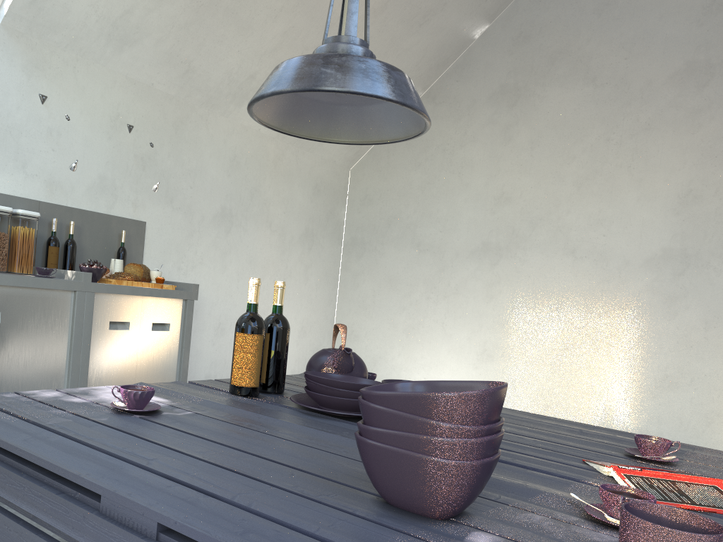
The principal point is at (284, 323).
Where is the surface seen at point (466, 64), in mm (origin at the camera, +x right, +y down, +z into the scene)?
(1574, -2219, 5286)

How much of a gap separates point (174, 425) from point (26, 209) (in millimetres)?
2590

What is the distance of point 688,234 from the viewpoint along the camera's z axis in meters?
4.27

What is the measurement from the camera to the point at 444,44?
5.10 meters

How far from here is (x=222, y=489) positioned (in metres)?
0.96

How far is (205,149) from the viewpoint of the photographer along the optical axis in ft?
14.8

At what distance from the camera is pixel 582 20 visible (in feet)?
15.5

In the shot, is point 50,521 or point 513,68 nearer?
point 50,521

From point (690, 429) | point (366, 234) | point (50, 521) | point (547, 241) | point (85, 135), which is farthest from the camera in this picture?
point (366, 234)

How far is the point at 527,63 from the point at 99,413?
489 cm

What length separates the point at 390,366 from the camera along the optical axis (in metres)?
5.68

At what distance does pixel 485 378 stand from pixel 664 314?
1383 millimetres

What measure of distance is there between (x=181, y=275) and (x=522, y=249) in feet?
8.91

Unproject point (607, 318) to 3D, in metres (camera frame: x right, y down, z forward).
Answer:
(2.39, -0.04, 4.57)

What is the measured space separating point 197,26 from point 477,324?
123 inches

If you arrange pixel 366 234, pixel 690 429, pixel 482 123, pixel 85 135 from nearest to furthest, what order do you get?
1. pixel 85 135
2. pixel 690 429
3. pixel 482 123
4. pixel 366 234

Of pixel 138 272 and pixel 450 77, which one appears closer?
pixel 138 272

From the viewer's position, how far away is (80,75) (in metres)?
3.66

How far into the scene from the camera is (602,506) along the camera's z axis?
3.43 feet

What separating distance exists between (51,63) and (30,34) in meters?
0.18

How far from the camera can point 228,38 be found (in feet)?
13.2

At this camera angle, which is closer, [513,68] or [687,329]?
[687,329]

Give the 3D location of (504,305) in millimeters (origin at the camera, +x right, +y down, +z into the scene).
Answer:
(1793, -151, 5044)
